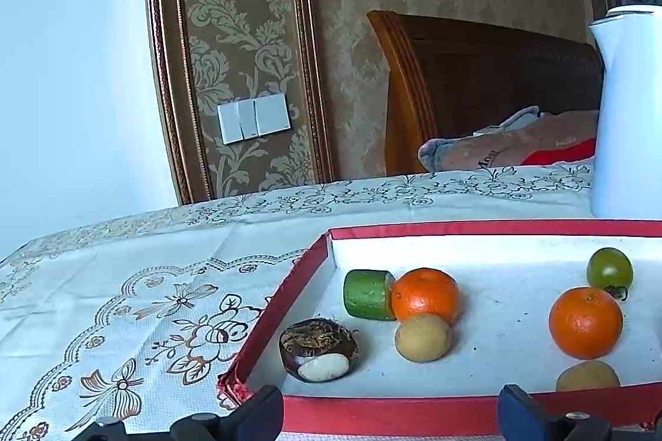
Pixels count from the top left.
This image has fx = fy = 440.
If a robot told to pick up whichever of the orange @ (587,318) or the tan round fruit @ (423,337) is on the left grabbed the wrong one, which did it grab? The orange
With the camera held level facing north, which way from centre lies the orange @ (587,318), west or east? East
